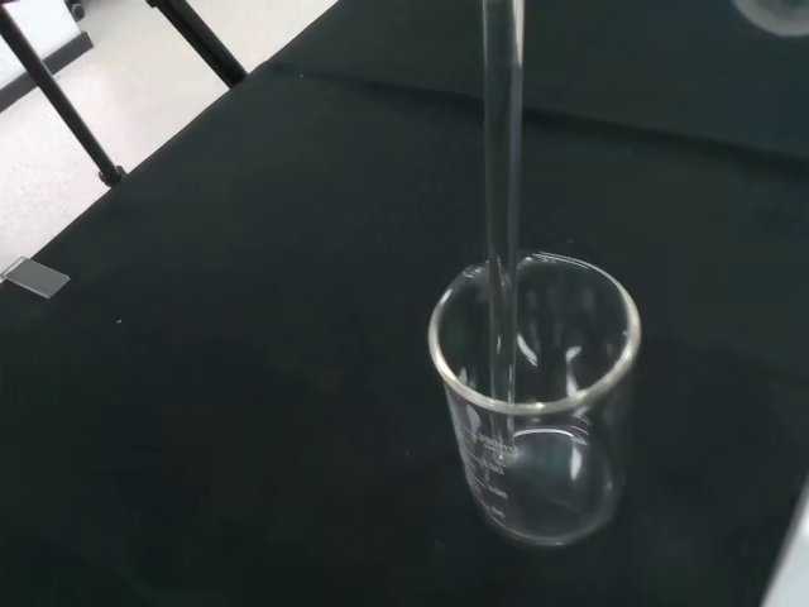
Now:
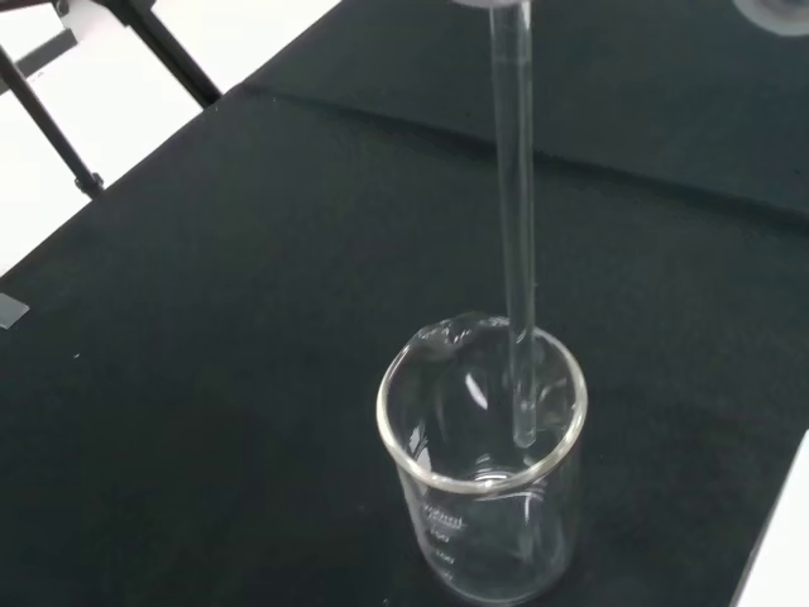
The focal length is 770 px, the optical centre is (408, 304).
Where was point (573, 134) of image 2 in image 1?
[603, 96]
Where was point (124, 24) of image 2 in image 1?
[152, 8]
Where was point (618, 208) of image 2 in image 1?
[652, 164]
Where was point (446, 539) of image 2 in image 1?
[501, 471]
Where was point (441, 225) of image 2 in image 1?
[474, 187]
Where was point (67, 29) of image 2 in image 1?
[83, 33]
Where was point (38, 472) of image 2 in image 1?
[86, 432]
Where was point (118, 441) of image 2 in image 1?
[163, 402]
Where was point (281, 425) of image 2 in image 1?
[323, 381]
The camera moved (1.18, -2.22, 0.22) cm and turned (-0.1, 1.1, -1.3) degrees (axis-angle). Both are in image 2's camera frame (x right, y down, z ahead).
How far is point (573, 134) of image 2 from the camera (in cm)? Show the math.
Match in image 1: (603, 96)
Lens distortion: small
Without the rotation = (603, 96) rotated by (0.1, -1.1, 1.3) degrees = (592, 100)
Parallax in y = 100 - 134 = -34 px
Pixels from centre = 100 - 304 = -204 px
Depth = (focal length × move down - pixels from centre × move ahead) / parallax = (770 × (-2.22) - (-204) × 0.22) / (-34) = (-1709.4 - (-44.88)) / (-34) = -1664.52 / (-34) = 49.0 cm
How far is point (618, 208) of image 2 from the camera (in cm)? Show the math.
Match in image 1: (652, 164)
Lens distortion: small
Without the rotation = (652, 164) rotated by (0.1, -1.1, 1.3) degrees = (639, 169)
Parallax in y = 169 - 208 = -39 px
Pixels from centre = 169 - 304 = -135 px
Depth = (focal length × move down - pixels from centre × move ahead) / parallax = (770 × (-2.22) - (-135) × 0.22) / (-39) = (-1709.4 - (-29.7)) / (-39) = -1679.7 / (-39) = 43.1 cm
